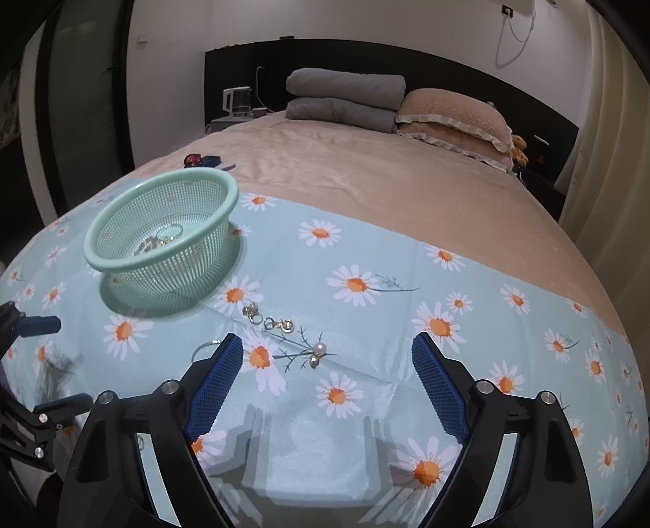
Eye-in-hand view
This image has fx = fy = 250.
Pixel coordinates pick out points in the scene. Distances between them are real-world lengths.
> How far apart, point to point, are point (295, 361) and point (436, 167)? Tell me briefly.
They're about 783 mm apart.
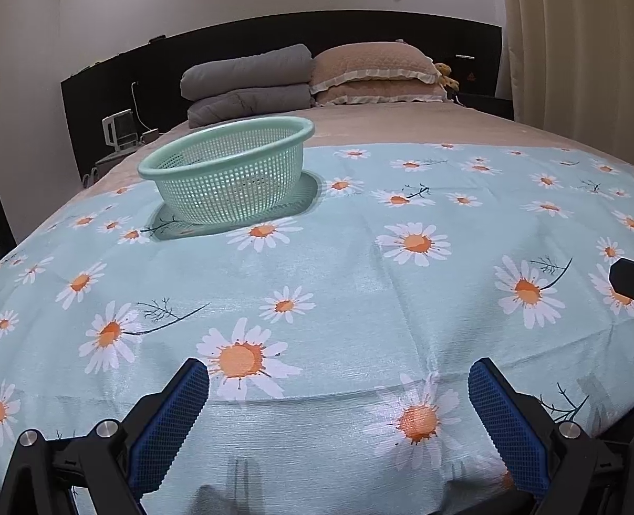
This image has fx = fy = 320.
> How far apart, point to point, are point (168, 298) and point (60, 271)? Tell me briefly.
They're about 182 mm apart.
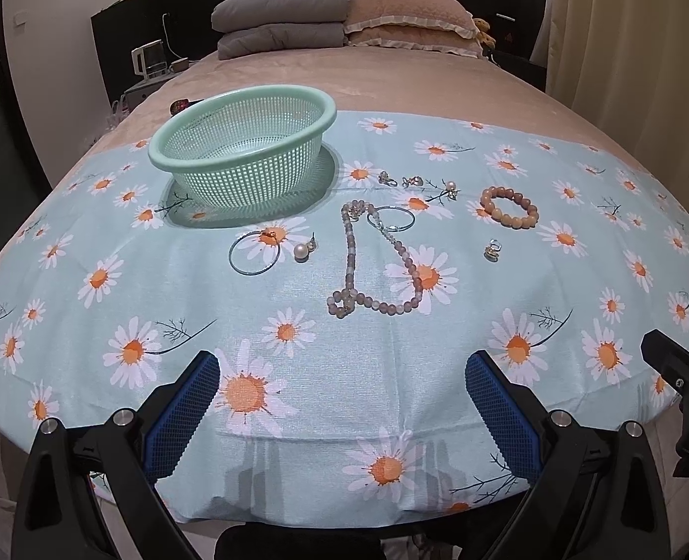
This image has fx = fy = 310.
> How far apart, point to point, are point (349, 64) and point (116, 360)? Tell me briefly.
They're about 953 mm apart.
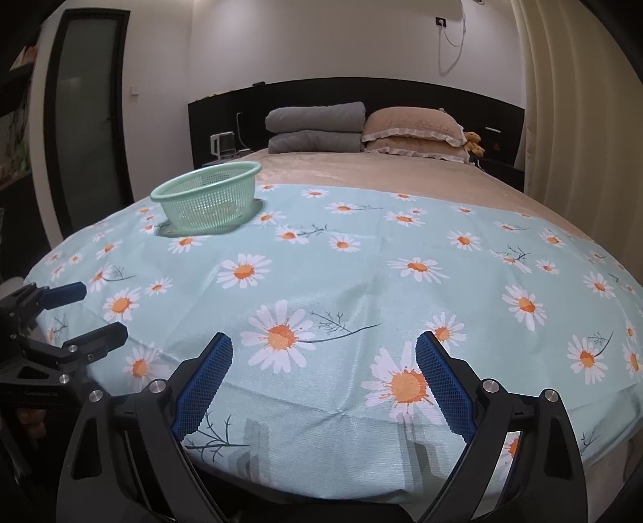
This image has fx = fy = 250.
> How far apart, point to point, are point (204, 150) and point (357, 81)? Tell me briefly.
They're about 1531 mm apart.
